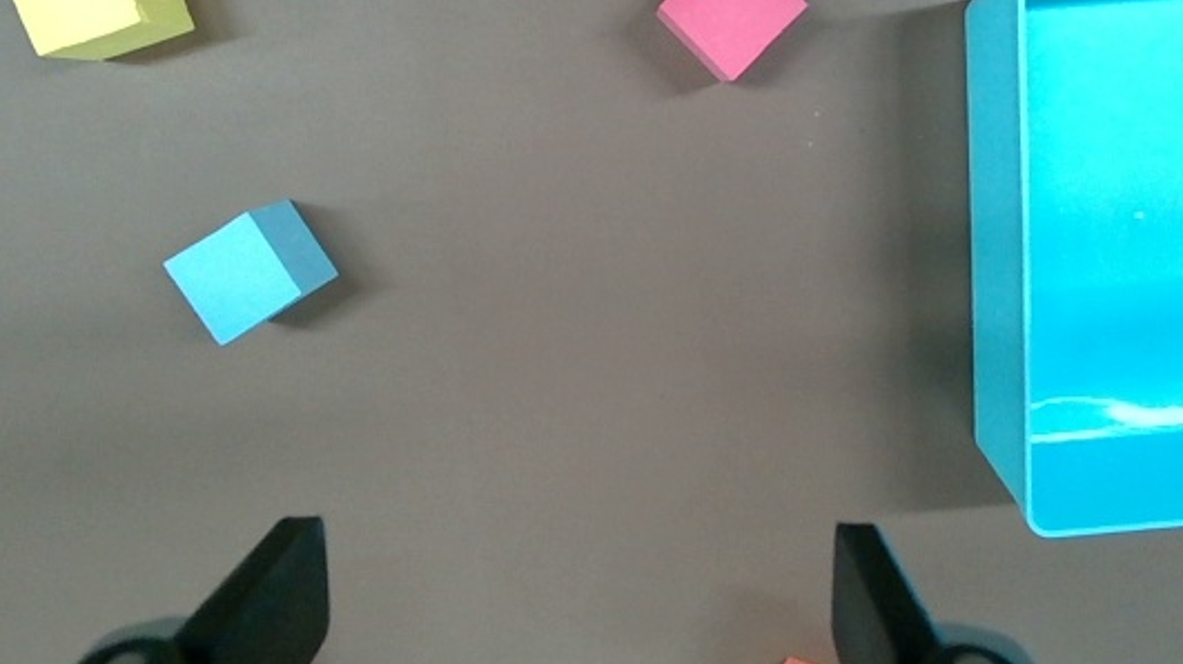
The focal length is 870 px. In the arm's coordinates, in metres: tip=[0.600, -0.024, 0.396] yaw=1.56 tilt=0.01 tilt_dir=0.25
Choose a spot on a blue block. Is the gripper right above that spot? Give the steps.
Blue block: at (261, 264)
Spot straight below the gripper: (621, 245)
Error right in the picture ≈ -0.205 m
Error up in the picture ≈ 0.001 m
Picture right, in the arm's axes = (cos(yaw), sin(yaw)) = (cos(1.56), sin(1.56)) = (0.011, 1.000)
Picture up, in the arm's axes = (-sin(yaw), cos(yaw)) = (-1.000, 0.011)
Move = error right × picture right + error up × picture up = -0.205 × (0.011, 1.000) + 0.001 × (-1.000, 0.011) = (-0.003, -0.205) m
Goal = tip + move = (0.600, -0.024) + (-0.003, -0.205) = (0.597, -0.229) m
Length of the move = √((-0.003)² + (-0.205)²) = 0.205 m
Lined up (within 0.02 m)? 0.205 ≥ 0.02, so no
